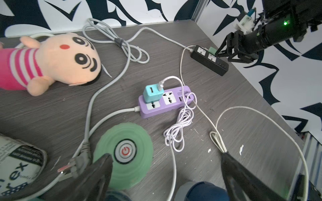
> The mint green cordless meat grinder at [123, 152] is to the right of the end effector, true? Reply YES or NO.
NO
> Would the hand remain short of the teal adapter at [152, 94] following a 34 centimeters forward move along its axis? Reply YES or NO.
NO
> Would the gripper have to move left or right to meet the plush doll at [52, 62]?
left
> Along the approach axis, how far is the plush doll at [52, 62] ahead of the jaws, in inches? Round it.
about 6 inches
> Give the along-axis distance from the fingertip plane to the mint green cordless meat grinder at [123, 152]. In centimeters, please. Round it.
about 4 centimeters
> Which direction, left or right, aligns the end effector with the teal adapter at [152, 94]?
left
